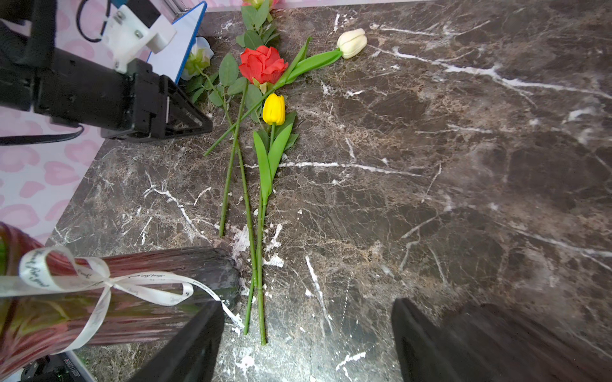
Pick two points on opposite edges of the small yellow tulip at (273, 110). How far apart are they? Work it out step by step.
Physical size ≈ 4.5 cm
Edges: (273, 123), (275, 93)
Apparent size = sqrt((275 - 273)^2 + (123 - 93)^2) = 30 px
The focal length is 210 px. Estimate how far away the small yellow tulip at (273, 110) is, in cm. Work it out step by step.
Depth = focal length * physical size / apparent size = 210 * 4.5 / 30 = 31.5 cm
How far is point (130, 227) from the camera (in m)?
0.404
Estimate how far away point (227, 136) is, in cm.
39.5
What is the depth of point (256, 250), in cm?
30.4
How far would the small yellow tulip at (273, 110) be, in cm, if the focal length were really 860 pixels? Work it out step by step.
Depth = focal length * physical size / apparent size = 860 * 4.5 / 30 = 129.0 cm
